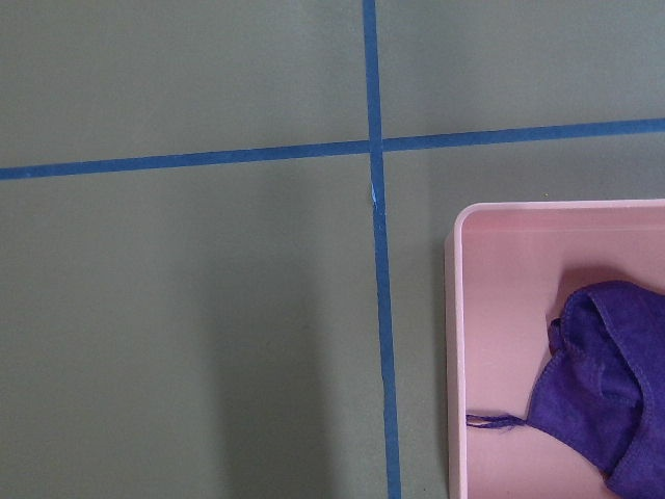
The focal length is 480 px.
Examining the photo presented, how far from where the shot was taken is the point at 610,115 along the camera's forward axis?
364 mm

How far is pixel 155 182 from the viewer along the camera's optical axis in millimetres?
394

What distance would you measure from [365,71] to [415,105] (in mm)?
48

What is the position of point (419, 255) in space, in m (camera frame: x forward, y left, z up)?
(0.375, -0.067, -0.006)

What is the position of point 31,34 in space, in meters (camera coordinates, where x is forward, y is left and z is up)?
(0.405, 0.256, 0.181)

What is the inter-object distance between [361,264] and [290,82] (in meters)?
0.156

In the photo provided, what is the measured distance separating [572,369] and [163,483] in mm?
330

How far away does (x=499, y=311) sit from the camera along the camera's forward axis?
0.367 m

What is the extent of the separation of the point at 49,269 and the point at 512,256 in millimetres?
376

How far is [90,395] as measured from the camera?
1.302ft

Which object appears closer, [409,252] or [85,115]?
[409,252]

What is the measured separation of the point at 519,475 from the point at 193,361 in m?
0.268

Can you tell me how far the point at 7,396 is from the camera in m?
0.403

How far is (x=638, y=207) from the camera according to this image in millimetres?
265

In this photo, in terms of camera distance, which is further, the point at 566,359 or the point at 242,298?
the point at 242,298

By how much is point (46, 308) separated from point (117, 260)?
0.074 metres

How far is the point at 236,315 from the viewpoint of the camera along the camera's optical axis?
0.387 metres

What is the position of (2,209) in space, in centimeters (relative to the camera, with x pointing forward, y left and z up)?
(40.5, 28.0, 3.3)

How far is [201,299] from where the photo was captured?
390 millimetres

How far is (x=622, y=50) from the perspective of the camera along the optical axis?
1.192 feet
